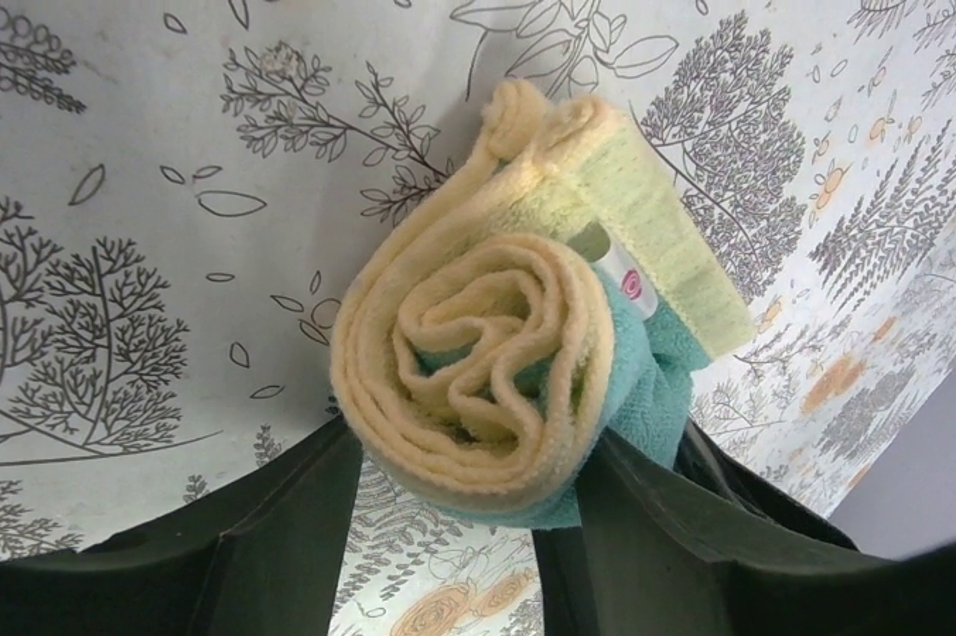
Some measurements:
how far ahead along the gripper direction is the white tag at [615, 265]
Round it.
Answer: Around 2 cm to go.
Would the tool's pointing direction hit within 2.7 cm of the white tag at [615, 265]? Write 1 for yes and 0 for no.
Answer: 0
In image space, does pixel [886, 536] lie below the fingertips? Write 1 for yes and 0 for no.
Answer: 1.
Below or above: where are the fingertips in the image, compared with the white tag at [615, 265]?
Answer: The fingertips appear below the white tag at [615, 265] in the image.
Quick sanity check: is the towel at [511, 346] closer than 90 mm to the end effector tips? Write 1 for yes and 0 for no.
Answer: 1
